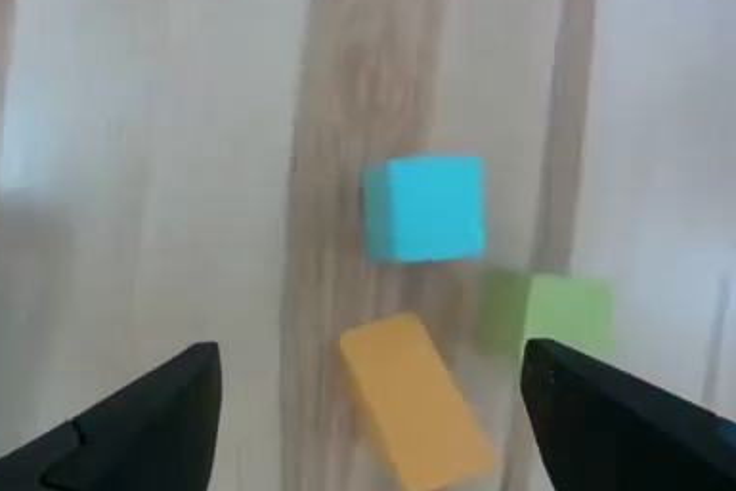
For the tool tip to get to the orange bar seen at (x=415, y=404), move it 2.0 cm to the right, 5.0 cm down and 6.6 cm forward.
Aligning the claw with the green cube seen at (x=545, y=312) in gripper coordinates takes 6.1 cm to the right and 2.4 cm down.
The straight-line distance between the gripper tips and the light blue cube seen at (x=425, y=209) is 8.2 cm.
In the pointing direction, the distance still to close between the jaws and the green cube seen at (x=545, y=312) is 7.8 cm.
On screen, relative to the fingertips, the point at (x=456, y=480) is lower.
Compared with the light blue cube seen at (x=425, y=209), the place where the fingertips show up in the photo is lower.
